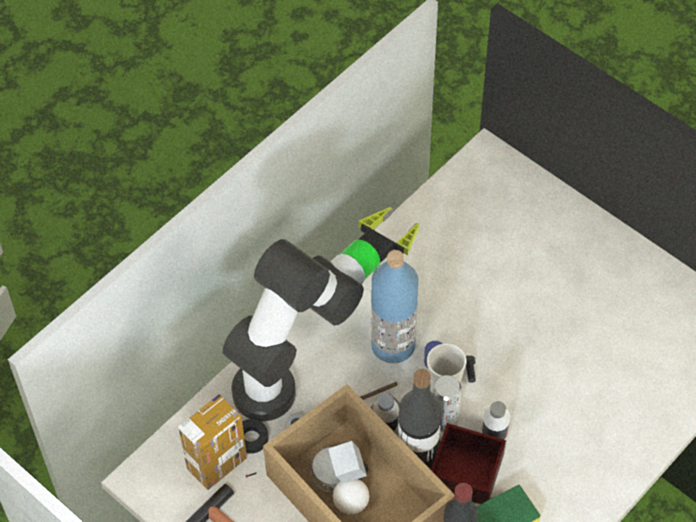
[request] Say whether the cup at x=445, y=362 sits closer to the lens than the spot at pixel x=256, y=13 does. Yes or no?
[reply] yes
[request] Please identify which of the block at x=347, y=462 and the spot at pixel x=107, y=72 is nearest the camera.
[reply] the block at x=347, y=462
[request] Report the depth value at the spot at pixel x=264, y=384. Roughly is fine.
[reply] around 304 centimetres
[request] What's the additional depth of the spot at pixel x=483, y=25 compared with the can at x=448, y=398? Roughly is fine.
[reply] around 180 centimetres
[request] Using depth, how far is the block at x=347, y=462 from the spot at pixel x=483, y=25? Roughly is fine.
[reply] around 219 centimetres
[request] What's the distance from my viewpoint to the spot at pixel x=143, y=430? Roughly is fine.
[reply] around 350 centimetres
